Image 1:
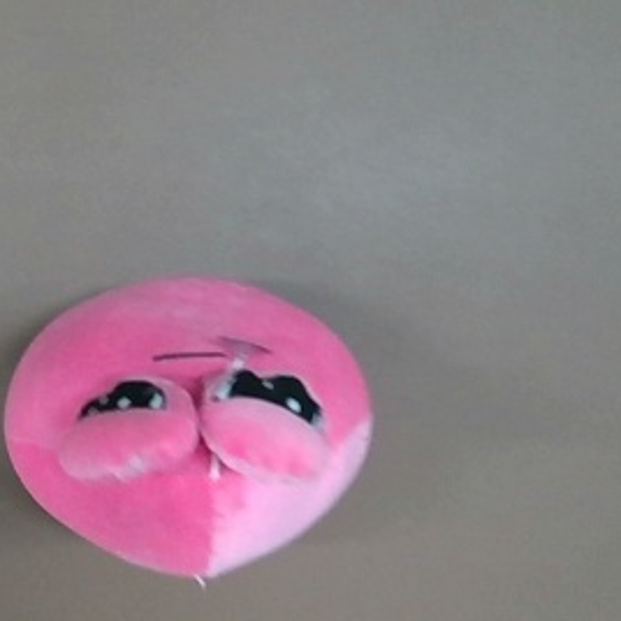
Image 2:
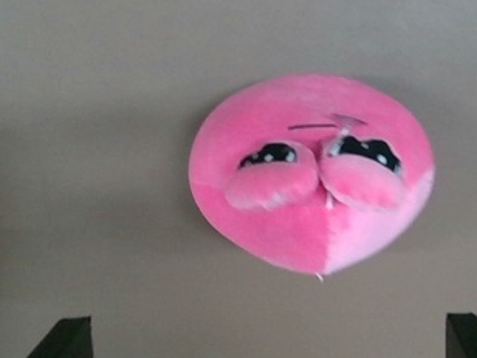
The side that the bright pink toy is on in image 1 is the left.
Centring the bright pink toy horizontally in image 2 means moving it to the left.
